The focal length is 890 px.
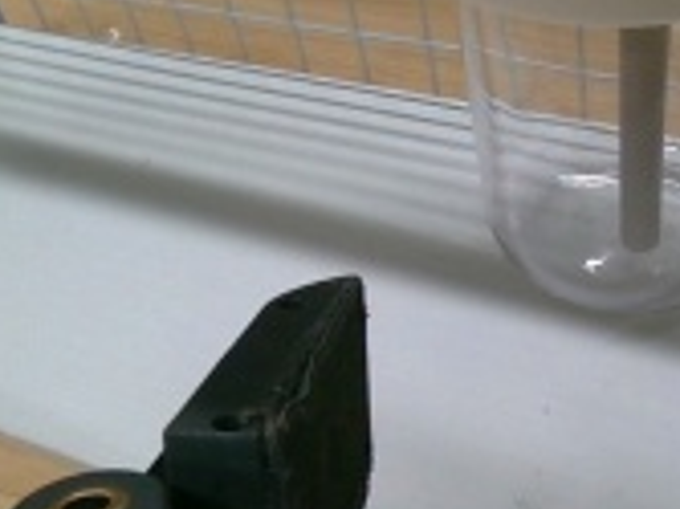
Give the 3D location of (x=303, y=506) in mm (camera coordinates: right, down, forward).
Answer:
(-3, 23, 80)

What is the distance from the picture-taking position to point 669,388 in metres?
0.187

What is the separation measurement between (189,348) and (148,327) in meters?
0.015

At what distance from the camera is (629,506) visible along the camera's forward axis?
6.67 inches

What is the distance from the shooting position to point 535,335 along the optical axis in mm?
207

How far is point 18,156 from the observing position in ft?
1.044

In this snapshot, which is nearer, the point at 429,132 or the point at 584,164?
the point at 584,164

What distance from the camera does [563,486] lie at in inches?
6.97

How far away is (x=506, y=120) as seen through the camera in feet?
0.586

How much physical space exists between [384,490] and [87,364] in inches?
3.55

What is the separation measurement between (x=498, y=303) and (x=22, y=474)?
12.7 centimetres

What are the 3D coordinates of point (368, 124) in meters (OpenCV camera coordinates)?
(0.010, -0.041, 0.286)

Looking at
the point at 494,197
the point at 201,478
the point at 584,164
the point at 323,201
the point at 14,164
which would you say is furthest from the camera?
the point at 14,164

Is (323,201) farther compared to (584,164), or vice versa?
(323,201)

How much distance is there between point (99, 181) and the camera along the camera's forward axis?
29.7 cm

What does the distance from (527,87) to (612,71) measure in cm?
1.8

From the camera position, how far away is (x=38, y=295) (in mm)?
263

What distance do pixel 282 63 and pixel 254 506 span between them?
0.296 metres

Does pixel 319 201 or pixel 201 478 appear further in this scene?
pixel 319 201

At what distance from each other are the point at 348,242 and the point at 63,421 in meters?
0.083

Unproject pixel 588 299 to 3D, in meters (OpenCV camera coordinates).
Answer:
(0.058, 0.010, 0.200)

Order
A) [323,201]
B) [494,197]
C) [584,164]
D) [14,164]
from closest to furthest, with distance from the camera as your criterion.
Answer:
[584,164]
[494,197]
[323,201]
[14,164]

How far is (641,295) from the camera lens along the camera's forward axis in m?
0.193
